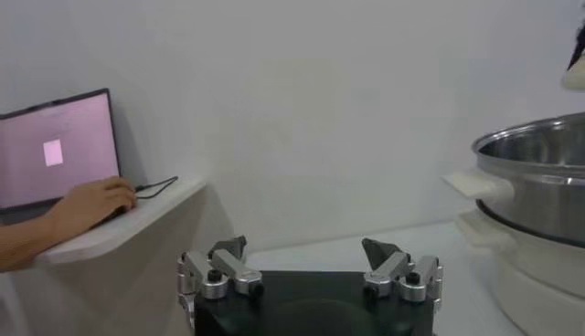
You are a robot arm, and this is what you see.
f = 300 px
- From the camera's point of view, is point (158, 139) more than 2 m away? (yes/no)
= no
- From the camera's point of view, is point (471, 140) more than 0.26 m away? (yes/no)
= yes
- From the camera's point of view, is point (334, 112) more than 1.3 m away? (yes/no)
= no
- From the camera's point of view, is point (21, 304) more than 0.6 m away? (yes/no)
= yes
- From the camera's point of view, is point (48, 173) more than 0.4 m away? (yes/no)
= yes
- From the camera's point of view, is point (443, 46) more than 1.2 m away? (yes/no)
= no
